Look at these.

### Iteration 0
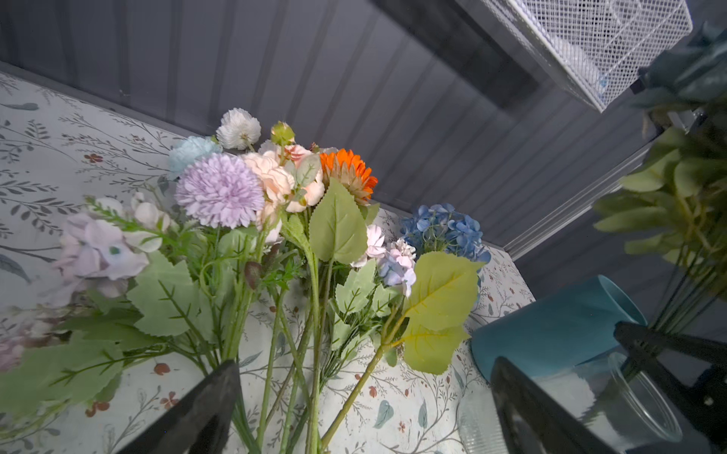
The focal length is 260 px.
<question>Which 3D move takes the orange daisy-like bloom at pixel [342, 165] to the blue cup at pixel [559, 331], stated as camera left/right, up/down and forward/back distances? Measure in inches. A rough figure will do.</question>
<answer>Right by 11 inches, down by 8 inches, forward by 1 inch.</answer>

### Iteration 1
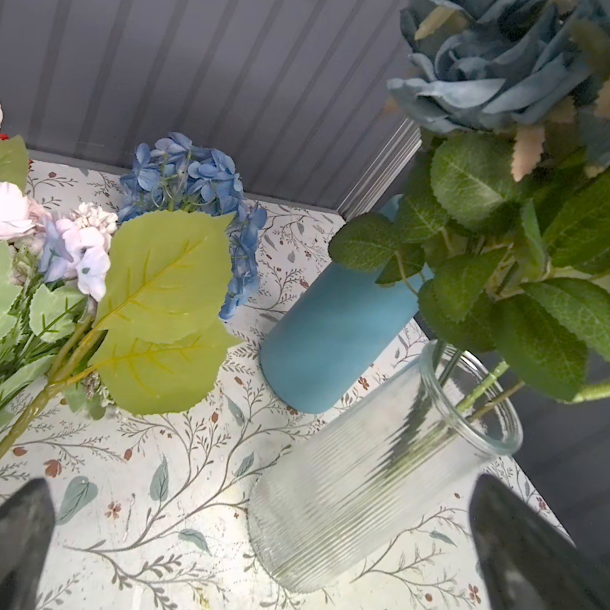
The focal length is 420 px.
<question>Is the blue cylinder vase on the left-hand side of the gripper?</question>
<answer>Nope.</answer>
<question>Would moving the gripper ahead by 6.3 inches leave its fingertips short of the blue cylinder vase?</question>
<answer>Yep.</answer>
